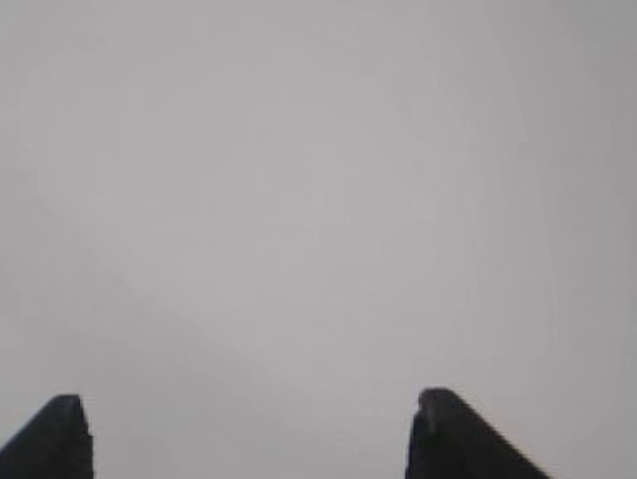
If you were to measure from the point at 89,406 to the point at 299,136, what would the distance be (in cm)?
16.4

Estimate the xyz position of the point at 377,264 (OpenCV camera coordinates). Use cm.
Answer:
(2.9, 1.2, 40.5)

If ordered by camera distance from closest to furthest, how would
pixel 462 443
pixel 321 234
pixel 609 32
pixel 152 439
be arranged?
pixel 462 443, pixel 152 439, pixel 321 234, pixel 609 32

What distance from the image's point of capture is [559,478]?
403 millimetres

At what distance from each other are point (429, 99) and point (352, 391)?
15.4 cm

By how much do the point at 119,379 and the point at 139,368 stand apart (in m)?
0.010

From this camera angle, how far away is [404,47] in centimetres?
42.9

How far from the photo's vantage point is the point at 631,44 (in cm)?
45.4

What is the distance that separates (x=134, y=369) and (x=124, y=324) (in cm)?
2.1

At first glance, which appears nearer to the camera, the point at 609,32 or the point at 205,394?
the point at 205,394

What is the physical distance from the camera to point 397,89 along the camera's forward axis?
1.391 ft

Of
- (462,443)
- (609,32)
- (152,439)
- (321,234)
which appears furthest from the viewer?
(609,32)

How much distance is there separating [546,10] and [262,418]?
0.854ft

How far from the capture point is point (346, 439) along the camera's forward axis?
0.386 metres

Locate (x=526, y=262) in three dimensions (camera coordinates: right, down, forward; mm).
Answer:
(103, 12, 420)

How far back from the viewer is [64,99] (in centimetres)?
38.9

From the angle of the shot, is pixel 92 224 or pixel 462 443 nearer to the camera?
pixel 462 443

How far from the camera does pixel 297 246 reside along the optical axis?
398 mm

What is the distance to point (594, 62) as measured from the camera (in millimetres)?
448

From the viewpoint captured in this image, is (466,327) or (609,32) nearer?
(466,327)

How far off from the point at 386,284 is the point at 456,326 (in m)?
0.040

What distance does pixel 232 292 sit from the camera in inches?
15.26

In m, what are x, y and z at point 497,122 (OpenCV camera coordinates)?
(0.092, -0.060, 0.431)
